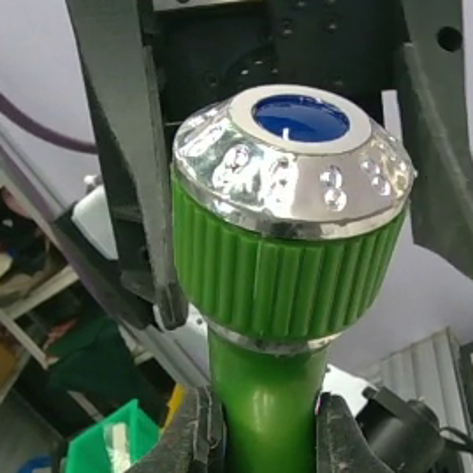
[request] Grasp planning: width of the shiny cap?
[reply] A grasp on the shiny cap requires a jaw opening of about 36 millimetres.
